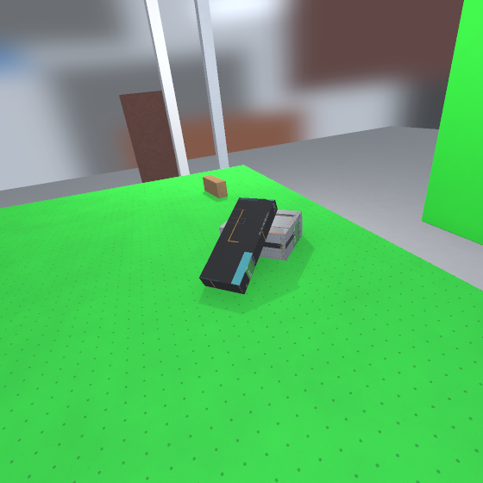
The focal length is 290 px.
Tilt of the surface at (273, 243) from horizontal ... 90°
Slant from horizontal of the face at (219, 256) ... 25°
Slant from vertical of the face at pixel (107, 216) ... 90°
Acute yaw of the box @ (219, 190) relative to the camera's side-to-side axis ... 61°
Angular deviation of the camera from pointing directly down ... 63°
